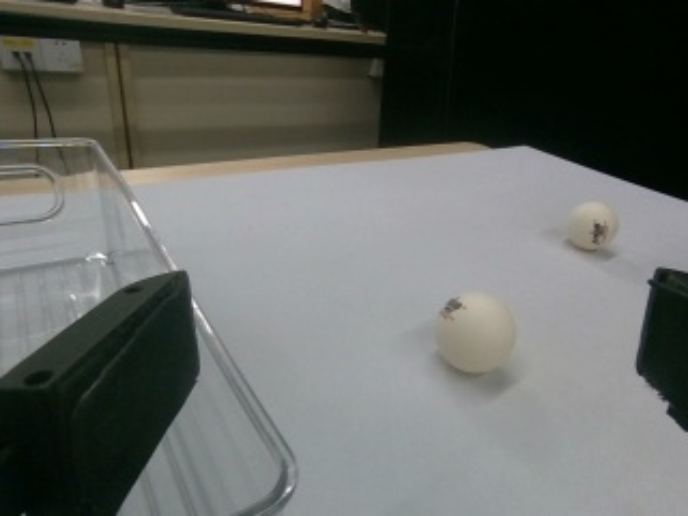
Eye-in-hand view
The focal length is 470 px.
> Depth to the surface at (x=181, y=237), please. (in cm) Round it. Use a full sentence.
Measured from the camera, the surface at (x=181, y=237) is 33 cm away.
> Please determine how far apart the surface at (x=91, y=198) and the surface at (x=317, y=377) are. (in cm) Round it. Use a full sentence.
In the real scene, the surface at (x=91, y=198) and the surface at (x=317, y=377) are separated by 17 cm, point to point.
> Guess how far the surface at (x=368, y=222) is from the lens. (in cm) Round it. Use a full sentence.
The distance from the camera to the surface at (x=368, y=222) comes out to 39 cm.
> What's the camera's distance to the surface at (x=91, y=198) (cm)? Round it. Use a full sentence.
Seen from the camera, the surface at (x=91, y=198) lies at a depth of 28 cm.
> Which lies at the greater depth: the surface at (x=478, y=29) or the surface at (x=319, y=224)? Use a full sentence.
As for the surface at (x=478, y=29) and the surface at (x=319, y=224), the farther away is the surface at (x=478, y=29).
